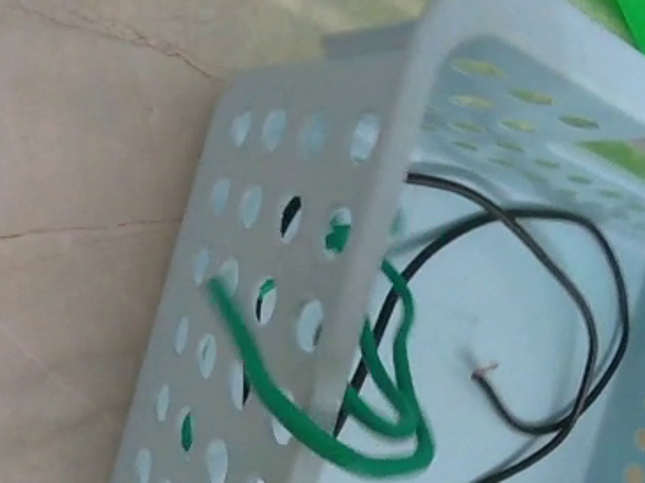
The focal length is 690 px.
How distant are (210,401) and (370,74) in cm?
6.2

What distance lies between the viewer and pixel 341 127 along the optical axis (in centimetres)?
10.4

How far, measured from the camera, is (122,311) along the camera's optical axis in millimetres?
165

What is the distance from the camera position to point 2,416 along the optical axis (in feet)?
0.511

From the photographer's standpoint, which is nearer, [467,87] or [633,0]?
[467,87]

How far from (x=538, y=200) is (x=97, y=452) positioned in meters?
0.150

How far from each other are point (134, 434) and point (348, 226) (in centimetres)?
8.8

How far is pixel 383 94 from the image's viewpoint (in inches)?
3.79

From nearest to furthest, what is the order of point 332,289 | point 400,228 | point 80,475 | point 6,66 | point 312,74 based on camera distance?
point 332,289 < point 312,74 < point 6,66 < point 80,475 < point 400,228

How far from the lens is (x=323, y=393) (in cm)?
9.2

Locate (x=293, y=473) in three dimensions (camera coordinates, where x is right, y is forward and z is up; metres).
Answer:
(-0.004, 0.092, -0.031)

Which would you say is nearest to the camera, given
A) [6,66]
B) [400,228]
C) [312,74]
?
[312,74]

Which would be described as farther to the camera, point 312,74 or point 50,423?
point 50,423

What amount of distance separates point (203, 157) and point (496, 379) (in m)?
0.129

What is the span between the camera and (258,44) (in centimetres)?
17.2

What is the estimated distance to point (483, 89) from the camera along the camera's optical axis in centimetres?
13.1

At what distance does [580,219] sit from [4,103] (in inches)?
7.03

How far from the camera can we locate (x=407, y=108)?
9.3 cm

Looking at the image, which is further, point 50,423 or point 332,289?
point 50,423

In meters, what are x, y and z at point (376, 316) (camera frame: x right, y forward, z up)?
(0.016, 0.198, -0.022)

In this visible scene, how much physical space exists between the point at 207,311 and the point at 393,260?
0.078 meters

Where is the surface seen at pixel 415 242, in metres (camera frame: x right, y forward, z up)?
(0.027, 0.202, 0.000)

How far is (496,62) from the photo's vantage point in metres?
0.115
